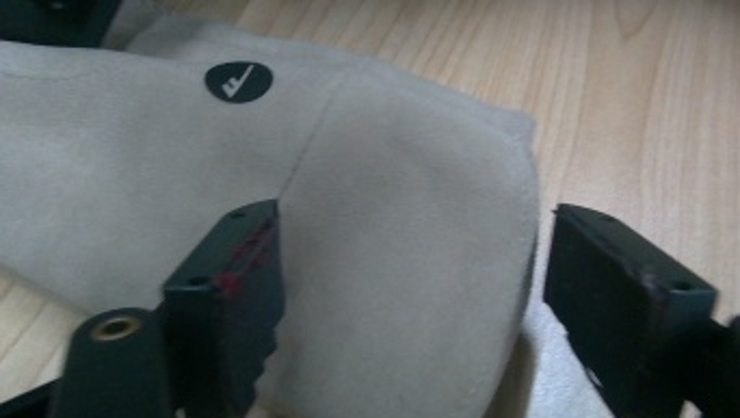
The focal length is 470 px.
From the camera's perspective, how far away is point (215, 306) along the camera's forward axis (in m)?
0.060

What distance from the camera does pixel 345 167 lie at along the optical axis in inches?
3.63

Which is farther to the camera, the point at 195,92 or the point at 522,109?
the point at 522,109

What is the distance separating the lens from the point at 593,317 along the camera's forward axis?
7.7cm

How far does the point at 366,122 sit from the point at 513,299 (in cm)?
4.4

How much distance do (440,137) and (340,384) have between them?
1.98 inches

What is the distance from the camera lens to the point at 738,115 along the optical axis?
14.6 cm

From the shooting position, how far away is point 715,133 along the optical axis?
0.142 m

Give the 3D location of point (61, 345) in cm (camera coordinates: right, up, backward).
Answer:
(-7.0, -3.1, -10.5)

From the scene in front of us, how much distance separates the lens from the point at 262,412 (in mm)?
100

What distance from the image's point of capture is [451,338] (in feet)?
0.271

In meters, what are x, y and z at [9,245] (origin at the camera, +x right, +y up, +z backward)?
(-0.072, -0.007, -0.093)

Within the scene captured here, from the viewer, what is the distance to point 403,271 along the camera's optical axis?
0.087 m

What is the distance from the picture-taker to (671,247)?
4.85 inches

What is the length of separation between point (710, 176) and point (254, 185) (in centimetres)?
12.8

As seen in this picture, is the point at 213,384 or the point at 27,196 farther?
the point at 27,196

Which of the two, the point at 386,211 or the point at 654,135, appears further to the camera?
the point at 654,135

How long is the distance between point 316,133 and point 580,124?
0.291ft

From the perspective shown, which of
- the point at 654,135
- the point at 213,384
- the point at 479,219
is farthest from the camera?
the point at 654,135

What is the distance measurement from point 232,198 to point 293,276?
0.78 inches

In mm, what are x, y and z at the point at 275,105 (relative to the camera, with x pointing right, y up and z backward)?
(-19, 21, -96)

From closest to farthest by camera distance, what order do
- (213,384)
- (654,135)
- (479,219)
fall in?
(213,384) < (479,219) < (654,135)
